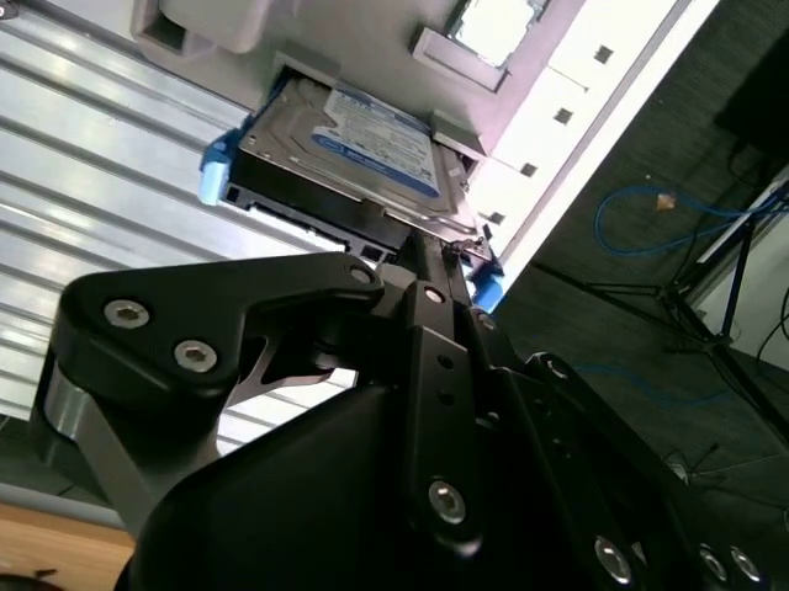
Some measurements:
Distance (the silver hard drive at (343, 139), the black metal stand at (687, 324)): 114.7 cm.
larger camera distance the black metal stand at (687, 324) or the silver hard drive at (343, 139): The black metal stand.
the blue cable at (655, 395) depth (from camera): 155.4 cm.
